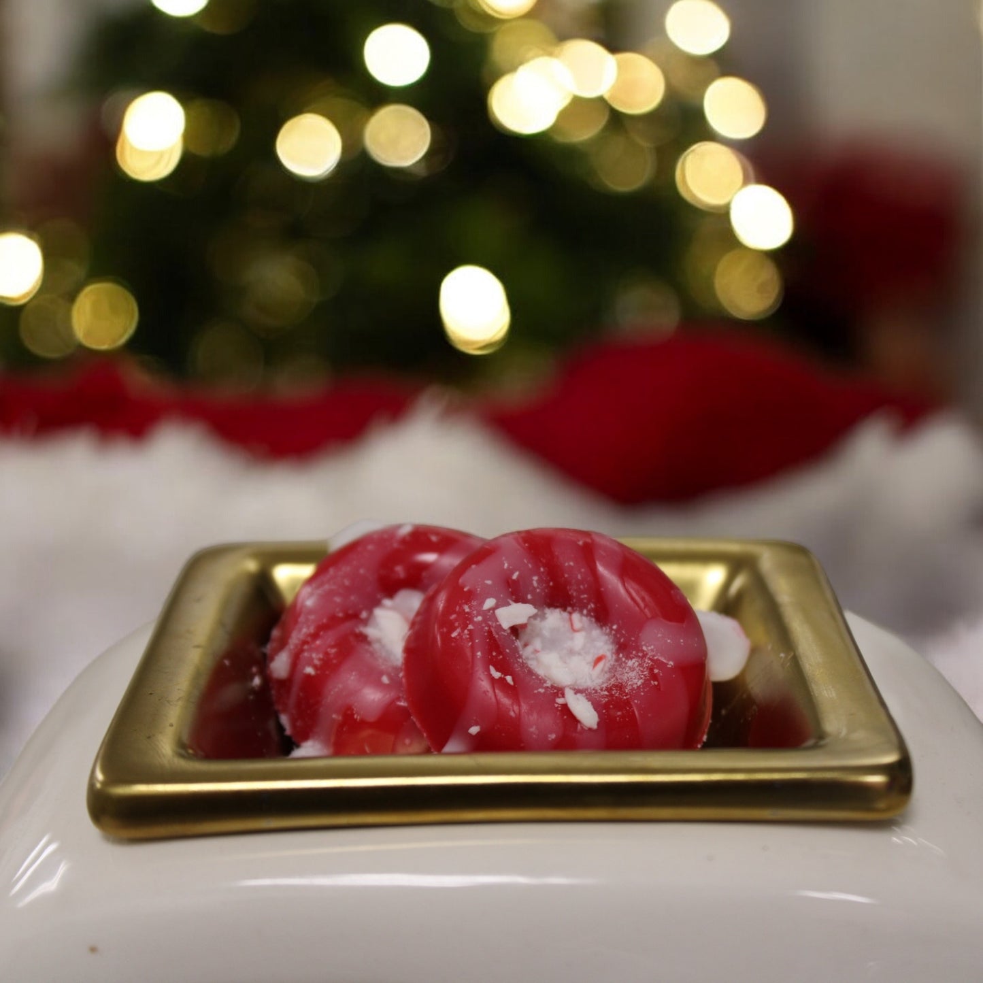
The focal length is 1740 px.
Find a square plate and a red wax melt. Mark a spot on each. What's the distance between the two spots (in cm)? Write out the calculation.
Square plate: pixel (737, 775), depth ≈ 19.2 cm
Red wax melt: pixel (556, 650), depth ≈ 21.1 cm
Offset in the image plane ≈ 2.3 cm
Depth offset = 21.1 - 19.2 = 1.9 cm
Total distance = √(offset in the image plane² + depth offset²) = √(2.3² + 1.9²) = 3.0 cm
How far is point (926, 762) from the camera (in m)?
0.21
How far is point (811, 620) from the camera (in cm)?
22.7
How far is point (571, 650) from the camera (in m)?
0.21
